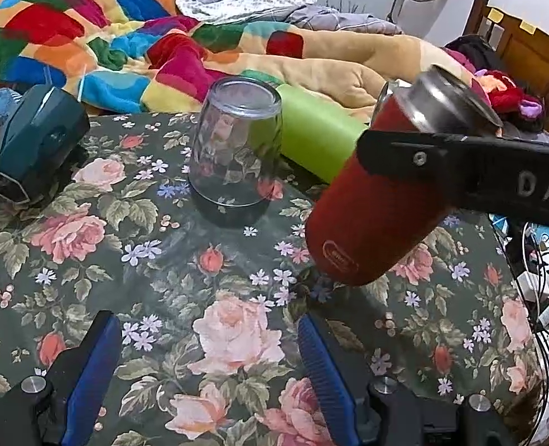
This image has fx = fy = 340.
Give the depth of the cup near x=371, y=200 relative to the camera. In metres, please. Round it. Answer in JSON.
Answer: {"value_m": 0.15}
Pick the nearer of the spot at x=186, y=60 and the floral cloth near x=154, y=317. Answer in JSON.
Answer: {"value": "floral cloth near x=154, y=317"}
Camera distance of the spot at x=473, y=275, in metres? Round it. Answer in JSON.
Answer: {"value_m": 0.29}
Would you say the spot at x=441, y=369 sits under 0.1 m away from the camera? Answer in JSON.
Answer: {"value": false}
